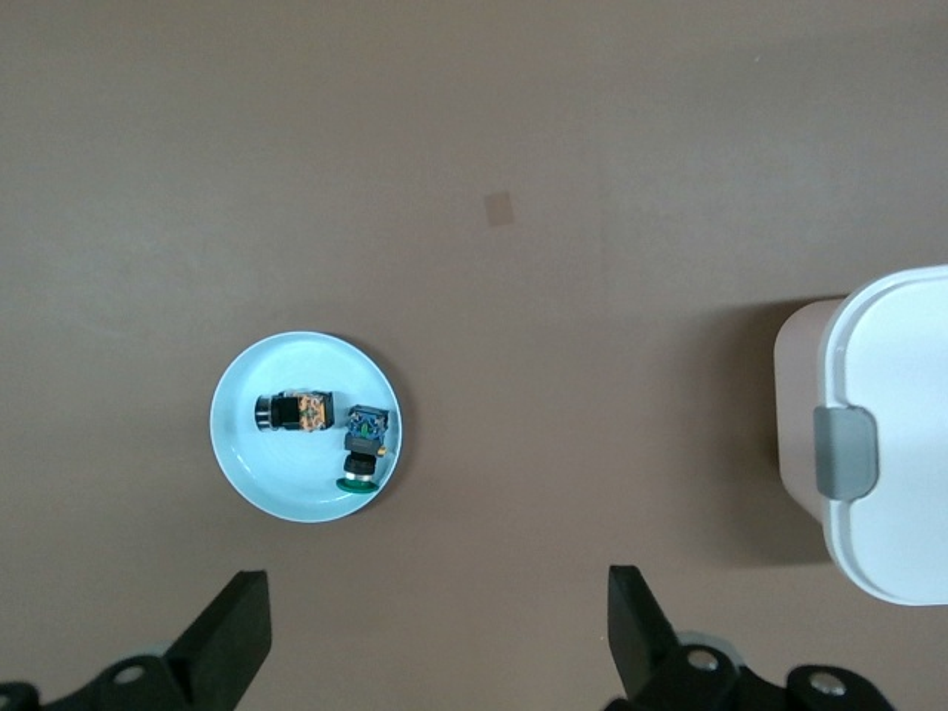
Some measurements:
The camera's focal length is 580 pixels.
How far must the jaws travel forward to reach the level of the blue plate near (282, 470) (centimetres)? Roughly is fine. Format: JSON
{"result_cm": 39}

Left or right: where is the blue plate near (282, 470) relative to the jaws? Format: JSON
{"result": "left"}

